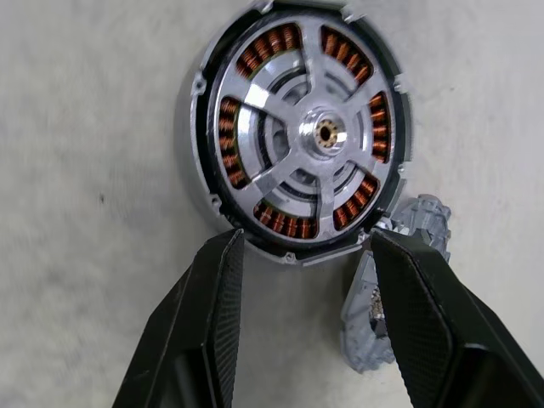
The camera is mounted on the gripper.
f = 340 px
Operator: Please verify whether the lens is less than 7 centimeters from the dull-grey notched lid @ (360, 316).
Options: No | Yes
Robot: No
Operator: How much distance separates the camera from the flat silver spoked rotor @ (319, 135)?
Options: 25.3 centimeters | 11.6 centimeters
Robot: 11.6 centimeters
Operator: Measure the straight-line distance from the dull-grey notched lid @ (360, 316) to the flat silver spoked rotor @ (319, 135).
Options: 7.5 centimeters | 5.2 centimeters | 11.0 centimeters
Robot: 7.5 centimeters
